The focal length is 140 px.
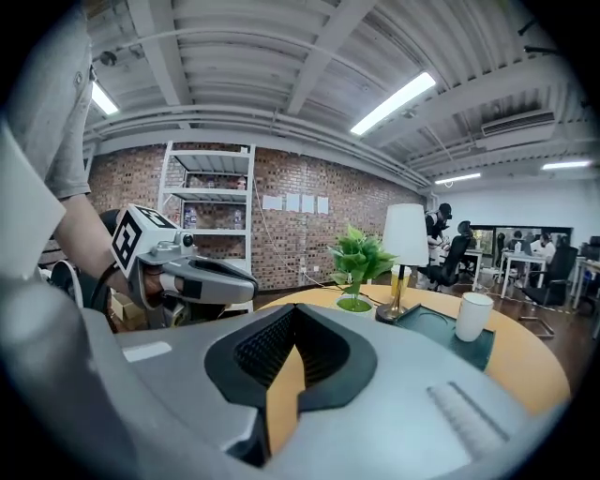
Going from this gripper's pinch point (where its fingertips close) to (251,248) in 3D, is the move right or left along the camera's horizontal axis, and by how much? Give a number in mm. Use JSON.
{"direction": "left", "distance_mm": 712}

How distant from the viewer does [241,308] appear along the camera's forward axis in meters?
1.523

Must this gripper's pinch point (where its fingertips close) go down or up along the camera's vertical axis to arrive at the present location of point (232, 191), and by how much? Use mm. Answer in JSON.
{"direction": "up", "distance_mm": 514}

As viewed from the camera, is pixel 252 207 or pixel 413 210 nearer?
pixel 413 210

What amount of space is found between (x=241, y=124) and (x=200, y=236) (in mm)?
1771

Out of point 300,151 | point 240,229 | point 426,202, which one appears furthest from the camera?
point 426,202

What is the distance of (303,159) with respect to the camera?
7.804ft

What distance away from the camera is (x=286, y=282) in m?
2.379

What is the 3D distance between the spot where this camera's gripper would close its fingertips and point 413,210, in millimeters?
450

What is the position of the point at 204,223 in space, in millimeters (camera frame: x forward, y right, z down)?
(1887, -1377, -165)

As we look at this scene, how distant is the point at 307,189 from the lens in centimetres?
243.0

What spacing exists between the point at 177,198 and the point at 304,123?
216.0 cm

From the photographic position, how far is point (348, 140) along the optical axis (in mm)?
2063

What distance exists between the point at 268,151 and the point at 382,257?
7.987 feet

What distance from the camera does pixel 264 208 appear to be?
219.2 centimetres

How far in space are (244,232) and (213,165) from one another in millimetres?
1064

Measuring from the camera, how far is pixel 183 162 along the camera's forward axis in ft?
4.598

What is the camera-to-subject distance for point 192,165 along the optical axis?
5.073ft

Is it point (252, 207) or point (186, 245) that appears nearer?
point (186, 245)

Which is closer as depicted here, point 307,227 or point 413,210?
point 413,210

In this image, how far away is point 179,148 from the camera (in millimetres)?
1630

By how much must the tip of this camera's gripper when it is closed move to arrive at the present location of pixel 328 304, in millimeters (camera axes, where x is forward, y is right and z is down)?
(463, 139, 246)

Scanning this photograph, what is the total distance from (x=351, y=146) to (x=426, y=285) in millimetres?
2780

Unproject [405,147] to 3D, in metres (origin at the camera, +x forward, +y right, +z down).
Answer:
(2.531, 2.501, -2.027)

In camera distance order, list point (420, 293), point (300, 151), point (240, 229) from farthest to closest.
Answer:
point (300, 151)
point (240, 229)
point (420, 293)

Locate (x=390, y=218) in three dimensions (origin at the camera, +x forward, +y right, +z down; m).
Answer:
(0.403, 0.293, -0.050)

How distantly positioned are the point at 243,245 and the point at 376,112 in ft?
8.206
